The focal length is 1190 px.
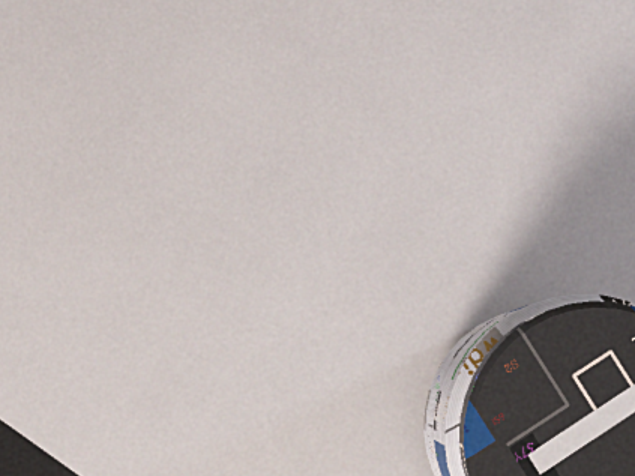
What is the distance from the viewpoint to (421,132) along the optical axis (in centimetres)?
44.1

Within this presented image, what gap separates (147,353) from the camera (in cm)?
43.2

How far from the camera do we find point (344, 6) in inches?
17.57

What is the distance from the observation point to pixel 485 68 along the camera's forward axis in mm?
443

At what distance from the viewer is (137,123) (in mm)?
441

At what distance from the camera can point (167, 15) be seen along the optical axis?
0.446m

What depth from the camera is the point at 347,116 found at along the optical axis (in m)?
0.442

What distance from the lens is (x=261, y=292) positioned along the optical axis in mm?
434
